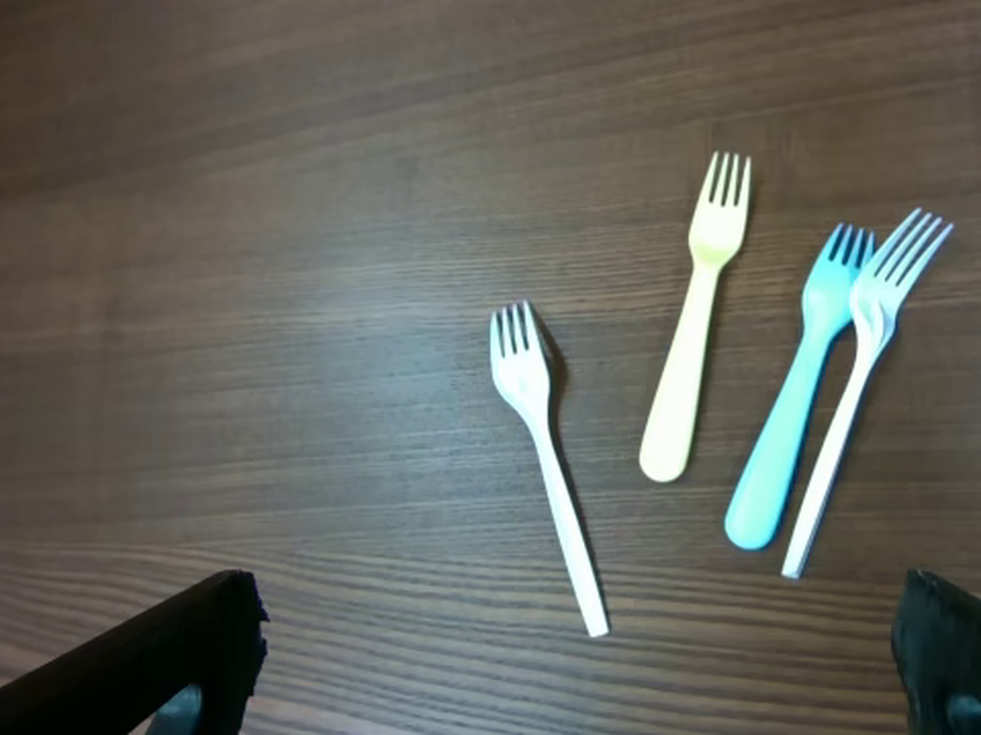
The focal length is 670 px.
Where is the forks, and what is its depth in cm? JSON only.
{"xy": [693, 327], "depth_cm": 31.7}
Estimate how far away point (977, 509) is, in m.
0.283
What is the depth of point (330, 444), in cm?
36.1
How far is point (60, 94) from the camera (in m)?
0.453
